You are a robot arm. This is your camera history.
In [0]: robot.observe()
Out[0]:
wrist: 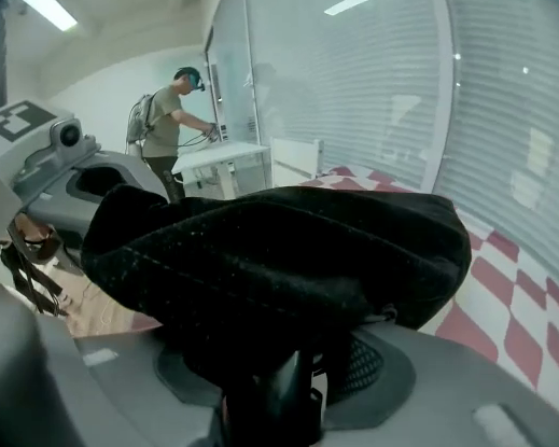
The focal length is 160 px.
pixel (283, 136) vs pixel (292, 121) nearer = Pixel (292, 121)
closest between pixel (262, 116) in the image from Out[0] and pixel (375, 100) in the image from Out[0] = Pixel (375, 100) in the image from Out[0]
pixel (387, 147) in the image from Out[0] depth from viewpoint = 40 centimetres
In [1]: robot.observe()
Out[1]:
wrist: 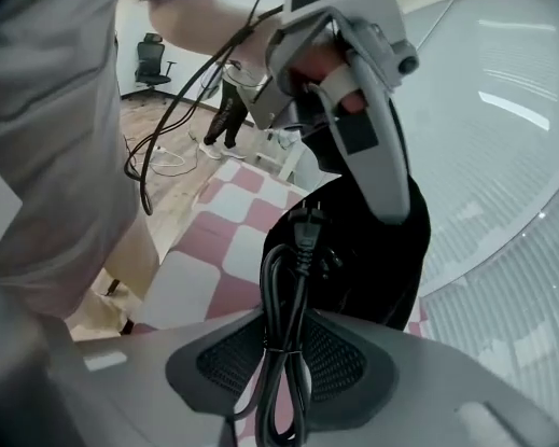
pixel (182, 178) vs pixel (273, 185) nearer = Pixel (273, 185)
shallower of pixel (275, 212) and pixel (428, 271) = Pixel (275, 212)
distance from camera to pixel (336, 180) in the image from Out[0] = 43 centimetres
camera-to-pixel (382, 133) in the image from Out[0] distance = 39 centimetres
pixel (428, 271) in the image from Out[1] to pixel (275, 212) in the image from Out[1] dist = 49 centimetres
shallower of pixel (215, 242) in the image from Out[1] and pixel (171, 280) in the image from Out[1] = Pixel (171, 280) in the image from Out[1]
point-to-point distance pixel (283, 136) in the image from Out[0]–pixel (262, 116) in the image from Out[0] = 30 centimetres
